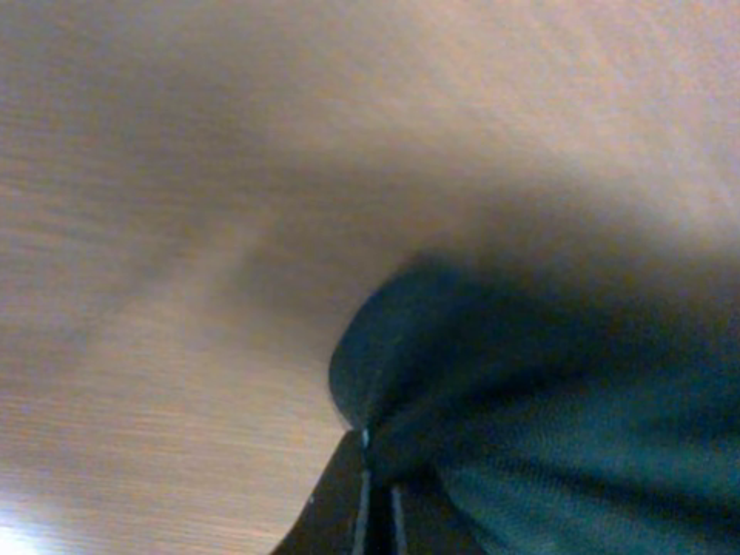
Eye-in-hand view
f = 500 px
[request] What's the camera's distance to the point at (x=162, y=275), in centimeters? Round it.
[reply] 17 centimeters or so.
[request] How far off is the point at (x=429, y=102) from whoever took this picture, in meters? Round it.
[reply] 0.16 meters or so.
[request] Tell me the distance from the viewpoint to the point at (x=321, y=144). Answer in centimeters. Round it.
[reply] 16 centimeters, roughly.
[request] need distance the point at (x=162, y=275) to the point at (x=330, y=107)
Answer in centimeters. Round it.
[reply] Somewhere around 8 centimeters.
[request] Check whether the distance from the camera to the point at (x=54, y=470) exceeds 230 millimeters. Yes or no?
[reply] No.
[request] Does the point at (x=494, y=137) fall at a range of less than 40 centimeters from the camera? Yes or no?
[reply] Yes.
